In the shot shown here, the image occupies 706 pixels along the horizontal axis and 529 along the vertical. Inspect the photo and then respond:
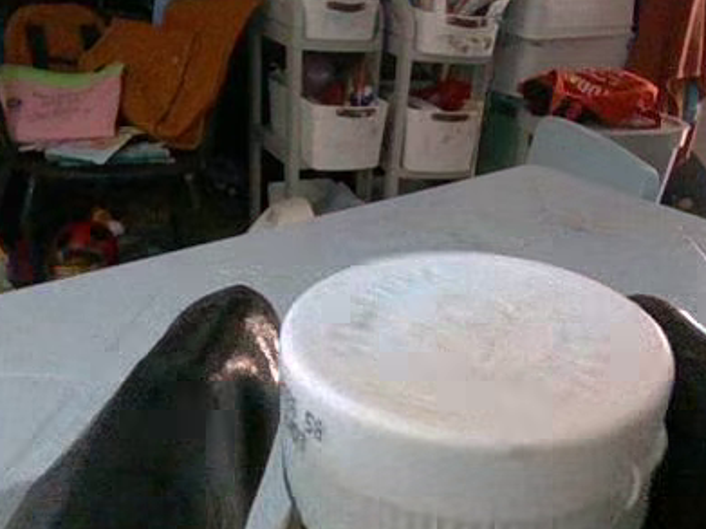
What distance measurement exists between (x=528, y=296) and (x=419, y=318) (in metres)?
0.013

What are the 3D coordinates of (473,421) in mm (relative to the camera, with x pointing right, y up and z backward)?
(10, -13, -59)

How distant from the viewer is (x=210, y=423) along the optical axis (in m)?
0.067

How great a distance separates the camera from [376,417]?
6.1 centimetres

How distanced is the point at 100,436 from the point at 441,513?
31 mm

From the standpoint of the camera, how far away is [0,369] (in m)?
0.303

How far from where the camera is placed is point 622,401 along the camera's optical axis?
0.205ft

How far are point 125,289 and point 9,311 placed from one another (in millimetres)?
54

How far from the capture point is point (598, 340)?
0.232 ft

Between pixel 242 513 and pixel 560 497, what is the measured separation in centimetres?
3.2

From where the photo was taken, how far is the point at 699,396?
74 millimetres

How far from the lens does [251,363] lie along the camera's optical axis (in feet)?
0.257

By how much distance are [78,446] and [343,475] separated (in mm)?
24

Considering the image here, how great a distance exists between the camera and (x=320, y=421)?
0.065 meters

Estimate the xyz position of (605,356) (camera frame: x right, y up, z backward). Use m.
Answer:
(0.024, -0.009, -0.068)

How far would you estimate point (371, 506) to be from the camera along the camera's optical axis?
0.063 meters

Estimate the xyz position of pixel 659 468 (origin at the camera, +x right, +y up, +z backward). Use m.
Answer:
(0.033, -0.022, -0.076)

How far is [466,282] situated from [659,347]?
2.1 centimetres
